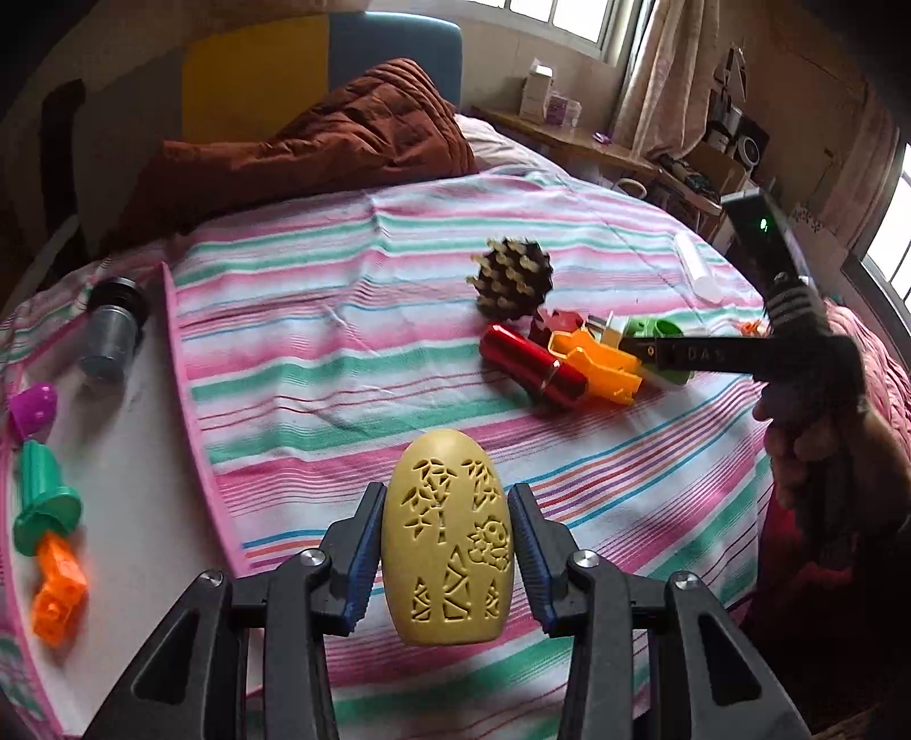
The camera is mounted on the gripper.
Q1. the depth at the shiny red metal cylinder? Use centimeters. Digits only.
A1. 19.8

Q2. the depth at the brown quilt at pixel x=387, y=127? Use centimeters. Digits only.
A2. 37.8

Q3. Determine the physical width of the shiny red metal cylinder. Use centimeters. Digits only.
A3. 2.6

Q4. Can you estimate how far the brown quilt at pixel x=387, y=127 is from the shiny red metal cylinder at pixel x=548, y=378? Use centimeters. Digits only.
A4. 43.3

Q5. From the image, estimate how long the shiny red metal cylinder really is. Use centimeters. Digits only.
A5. 7.0

